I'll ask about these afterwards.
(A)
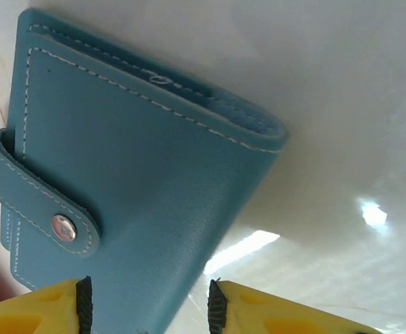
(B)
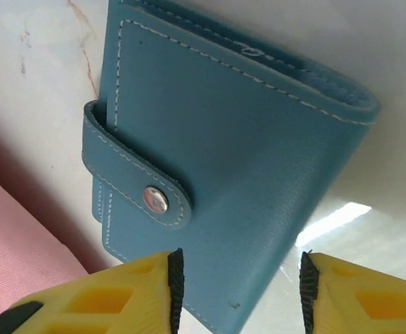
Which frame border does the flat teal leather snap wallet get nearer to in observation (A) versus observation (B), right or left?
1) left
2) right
1

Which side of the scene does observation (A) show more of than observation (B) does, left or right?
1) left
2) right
2

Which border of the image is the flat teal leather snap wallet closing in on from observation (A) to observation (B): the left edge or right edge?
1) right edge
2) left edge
1

